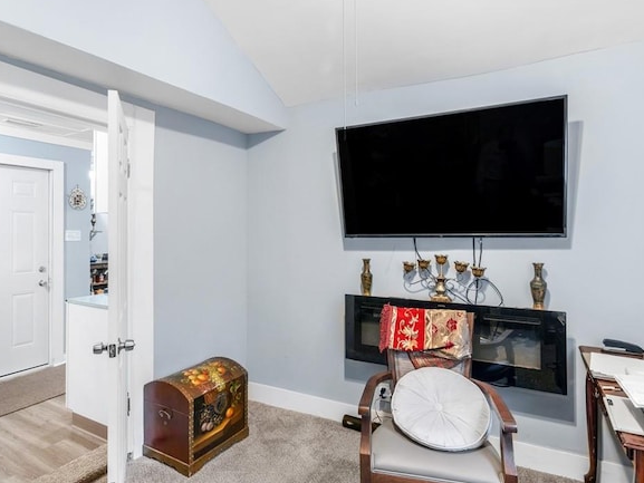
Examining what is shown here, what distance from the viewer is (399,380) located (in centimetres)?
220

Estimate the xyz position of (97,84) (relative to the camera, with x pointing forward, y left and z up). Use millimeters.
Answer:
(2110, 1225, 858)

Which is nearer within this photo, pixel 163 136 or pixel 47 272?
pixel 163 136

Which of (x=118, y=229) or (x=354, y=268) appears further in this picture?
(x=354, y=268)

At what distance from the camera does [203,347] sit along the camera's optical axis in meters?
2.92

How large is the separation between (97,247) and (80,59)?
374 centimetres

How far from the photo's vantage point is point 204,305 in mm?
2910

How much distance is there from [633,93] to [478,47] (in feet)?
2.70

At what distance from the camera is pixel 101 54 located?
1719mm

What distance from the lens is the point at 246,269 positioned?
10.9 feet

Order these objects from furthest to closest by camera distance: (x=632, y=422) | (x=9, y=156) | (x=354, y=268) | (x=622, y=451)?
1. (x=9, y=156)
2. (x=354, y=268)
3. (x=622, y=451)
4. (x=632, y=422)

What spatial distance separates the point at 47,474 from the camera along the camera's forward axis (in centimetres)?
218

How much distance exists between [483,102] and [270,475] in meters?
2.55

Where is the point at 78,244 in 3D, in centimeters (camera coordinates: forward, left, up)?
(429, 268, -4)

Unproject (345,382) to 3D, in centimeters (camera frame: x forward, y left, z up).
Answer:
(293, -17, -103)

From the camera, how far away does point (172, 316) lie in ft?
8.73

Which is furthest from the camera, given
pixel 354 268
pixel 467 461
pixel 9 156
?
pixel 9 156

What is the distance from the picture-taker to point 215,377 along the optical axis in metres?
2.55

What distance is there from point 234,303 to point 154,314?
77 cm

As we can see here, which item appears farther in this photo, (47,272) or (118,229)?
(47,272)

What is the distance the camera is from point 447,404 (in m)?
2.00

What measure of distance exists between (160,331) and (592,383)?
2.46 meters

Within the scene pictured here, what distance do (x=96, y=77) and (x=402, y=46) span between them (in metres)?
1.70
